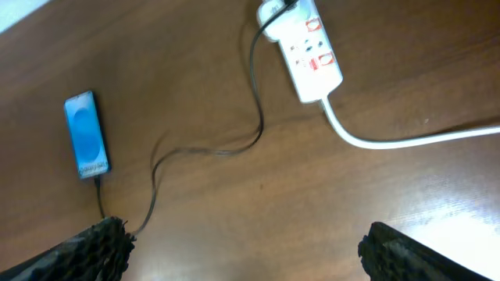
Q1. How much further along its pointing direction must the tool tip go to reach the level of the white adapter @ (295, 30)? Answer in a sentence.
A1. The gripper's remaining advance to be level with the white adapter @ (295, 30) is 0.34 metres.

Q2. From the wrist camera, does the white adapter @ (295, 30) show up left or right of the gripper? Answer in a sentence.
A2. Relative to the end effector, the white adapter @ (295, 30) falls on the right.

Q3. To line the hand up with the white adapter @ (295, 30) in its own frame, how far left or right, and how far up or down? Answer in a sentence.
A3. The alignment correction needed for the white adapter @ (295, 30) in the gripper's own frame is 0.07 metres to the right and 0.06 metres up.

